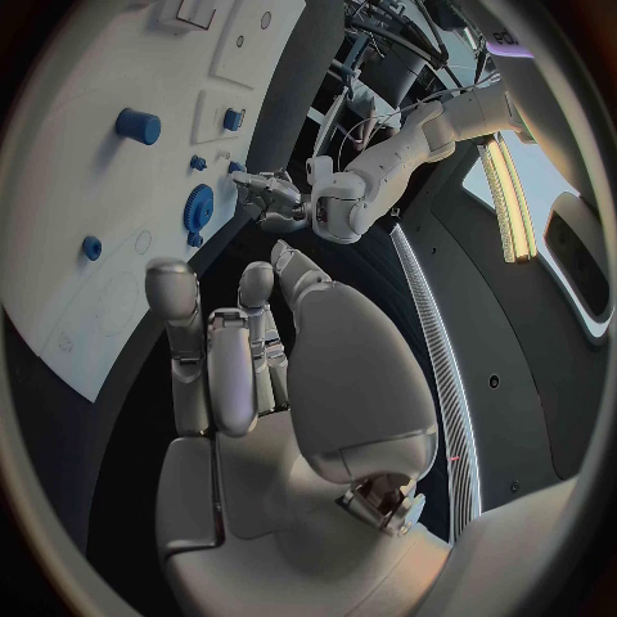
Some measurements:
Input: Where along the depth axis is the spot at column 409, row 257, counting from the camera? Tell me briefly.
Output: Somewhere near 2.13 m.
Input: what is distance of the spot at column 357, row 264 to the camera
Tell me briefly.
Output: Estimated at 1.56 m.
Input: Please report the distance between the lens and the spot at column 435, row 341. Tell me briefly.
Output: About 1.38 m.
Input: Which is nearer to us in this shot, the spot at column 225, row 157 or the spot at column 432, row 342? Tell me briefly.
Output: Going with the spot at column 225, row 157.
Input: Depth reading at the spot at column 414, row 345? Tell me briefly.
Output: 1.37 m or so.
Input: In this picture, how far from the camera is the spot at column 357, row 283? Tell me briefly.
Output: Close to 1.38 m.
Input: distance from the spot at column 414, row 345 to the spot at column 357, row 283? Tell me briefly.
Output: The distance is about 0.70 m.
